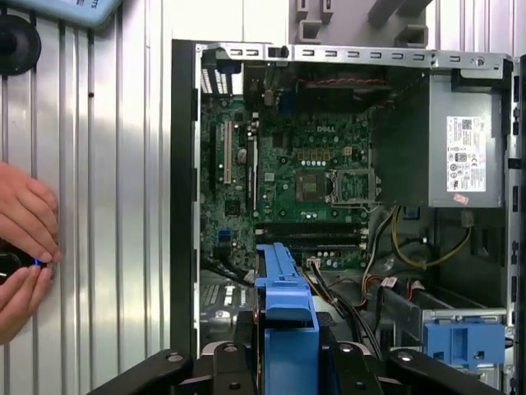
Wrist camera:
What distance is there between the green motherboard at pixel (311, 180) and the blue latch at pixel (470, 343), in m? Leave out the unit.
0.265

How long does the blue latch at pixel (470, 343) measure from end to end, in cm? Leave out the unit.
8.3

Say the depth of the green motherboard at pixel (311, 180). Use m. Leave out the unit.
0.468

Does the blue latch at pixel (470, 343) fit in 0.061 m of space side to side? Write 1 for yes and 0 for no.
1

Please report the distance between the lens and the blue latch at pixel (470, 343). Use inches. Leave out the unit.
12.7

